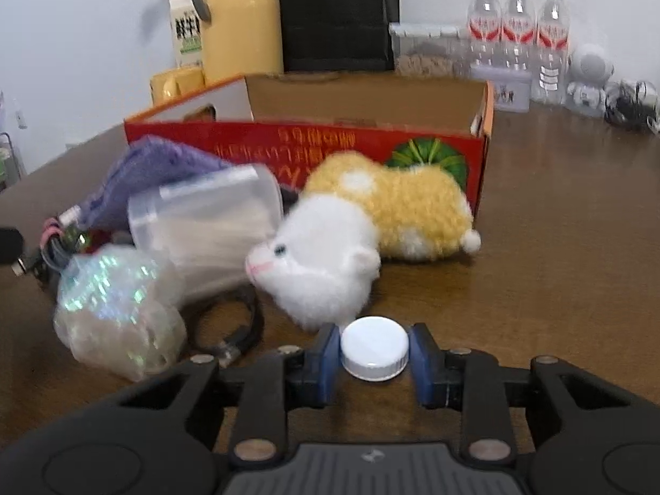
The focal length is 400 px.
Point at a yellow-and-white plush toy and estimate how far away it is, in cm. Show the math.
Location: (419, 211)
Endpoints: (385, 257), (400, 168)
Size in pixels = √((400 - 385)² + (257 - 168)²) = 90 px
Actual size ≈ 5.4 cm
Depth = focal length × actual size / size in pixels = 400 × 5.4 / 90 = 24.0 cm
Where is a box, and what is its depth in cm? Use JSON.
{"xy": [392, 104], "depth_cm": 47.0}
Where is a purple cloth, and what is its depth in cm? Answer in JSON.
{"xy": [151, 163], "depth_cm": 18.0}
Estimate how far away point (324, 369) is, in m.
0.100
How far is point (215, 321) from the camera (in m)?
0.203
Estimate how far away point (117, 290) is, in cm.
14.4
